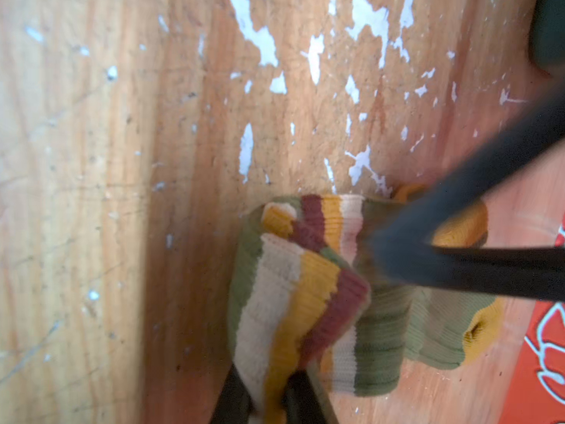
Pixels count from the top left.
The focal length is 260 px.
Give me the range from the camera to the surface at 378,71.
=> 0.111 m.
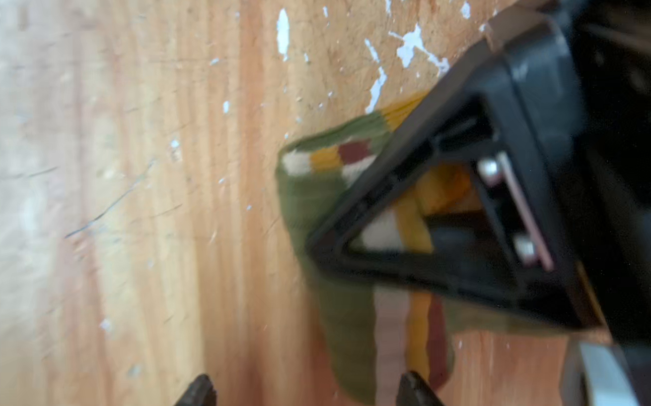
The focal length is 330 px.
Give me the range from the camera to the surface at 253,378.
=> 0.139 m.
